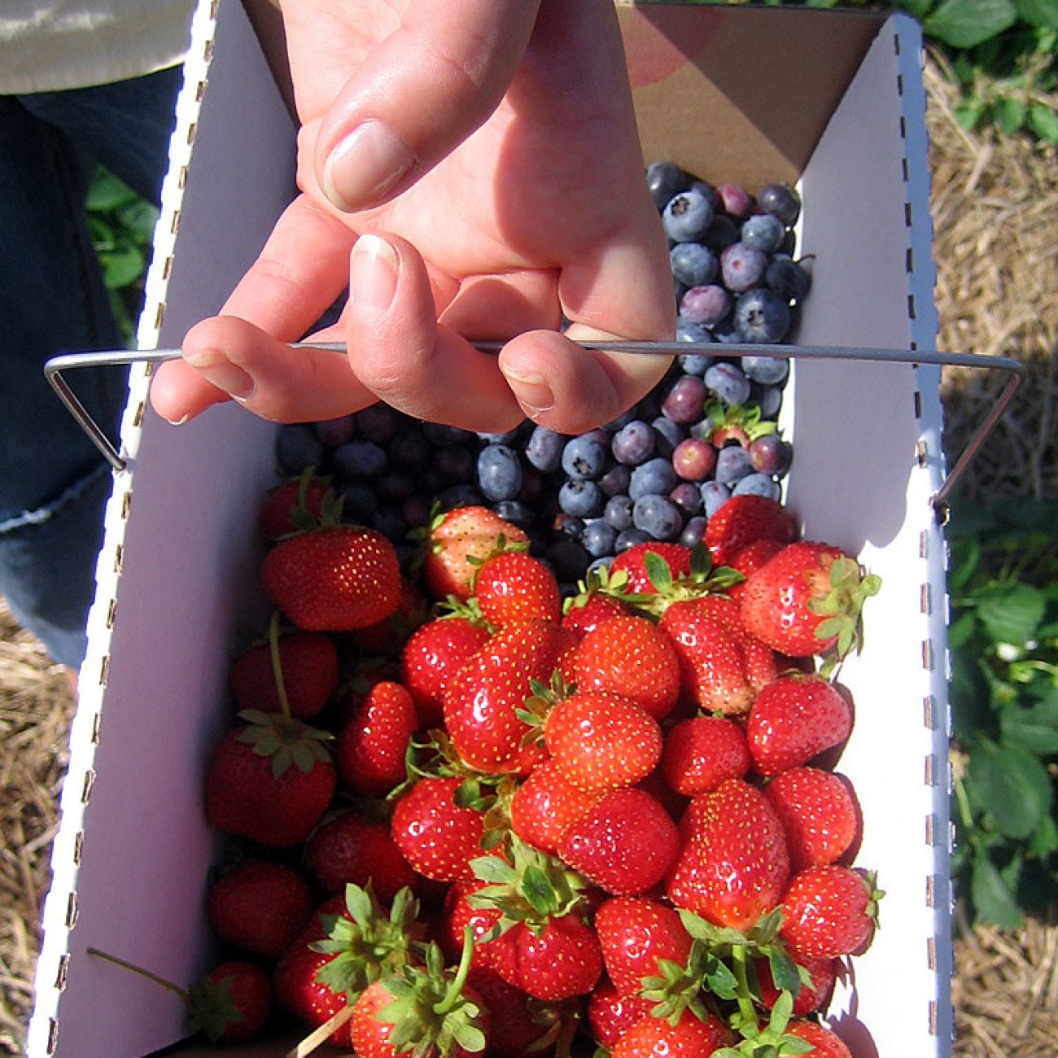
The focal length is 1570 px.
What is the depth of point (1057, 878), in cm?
58.6
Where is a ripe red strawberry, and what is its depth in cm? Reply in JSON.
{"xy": [503, 695], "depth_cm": 42.1}
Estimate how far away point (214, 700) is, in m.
0.45
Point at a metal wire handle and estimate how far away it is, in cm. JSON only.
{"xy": [644, 349], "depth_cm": 35.8}
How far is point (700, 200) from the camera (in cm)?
52.4
